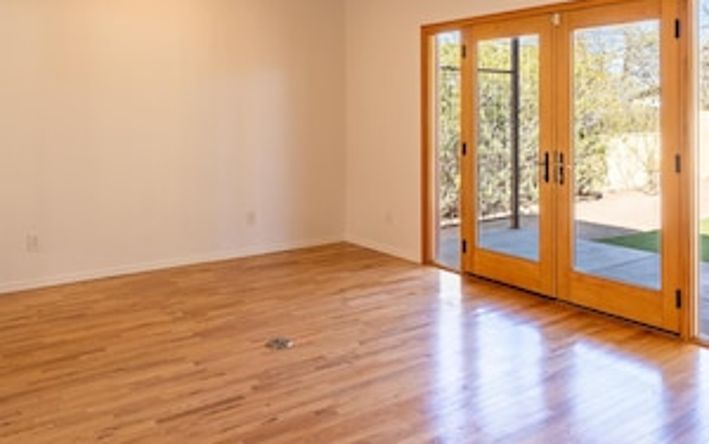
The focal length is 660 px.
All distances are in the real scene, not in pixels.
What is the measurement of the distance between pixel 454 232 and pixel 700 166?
2658mm

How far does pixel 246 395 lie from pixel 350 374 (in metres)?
0.57

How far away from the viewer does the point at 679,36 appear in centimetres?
390

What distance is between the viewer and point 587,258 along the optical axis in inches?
189

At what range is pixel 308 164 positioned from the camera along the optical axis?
6.92 meters

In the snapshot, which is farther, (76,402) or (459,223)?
(459,223)

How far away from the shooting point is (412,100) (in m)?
6.16

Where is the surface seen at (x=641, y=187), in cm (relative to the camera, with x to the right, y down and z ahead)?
(193, -23, 429)

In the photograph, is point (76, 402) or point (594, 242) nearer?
point (76, 402)

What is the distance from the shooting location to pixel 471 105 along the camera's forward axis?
5619 millimetres

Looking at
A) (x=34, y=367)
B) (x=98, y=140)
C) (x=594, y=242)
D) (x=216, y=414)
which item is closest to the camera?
(x=216, y=414)

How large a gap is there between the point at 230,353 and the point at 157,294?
1.53 meters

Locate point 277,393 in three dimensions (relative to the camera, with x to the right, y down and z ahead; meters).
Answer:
(-0.37, 0.85, 3.47)

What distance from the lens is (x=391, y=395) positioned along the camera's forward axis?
3408 millimetres

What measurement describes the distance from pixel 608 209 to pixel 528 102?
108cm

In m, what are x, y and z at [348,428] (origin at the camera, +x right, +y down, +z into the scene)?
(-0.01, 0.92, 3.08)

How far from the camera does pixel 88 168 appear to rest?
18.8ft

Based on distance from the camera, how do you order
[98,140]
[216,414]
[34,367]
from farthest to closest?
1. [98,140]
2. [34,367]
3. [216,414]

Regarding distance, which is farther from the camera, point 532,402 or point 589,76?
point 589,76

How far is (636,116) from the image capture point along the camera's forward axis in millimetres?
4261

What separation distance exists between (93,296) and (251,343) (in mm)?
1784

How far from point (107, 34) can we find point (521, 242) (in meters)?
3.91

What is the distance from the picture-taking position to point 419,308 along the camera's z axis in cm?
488
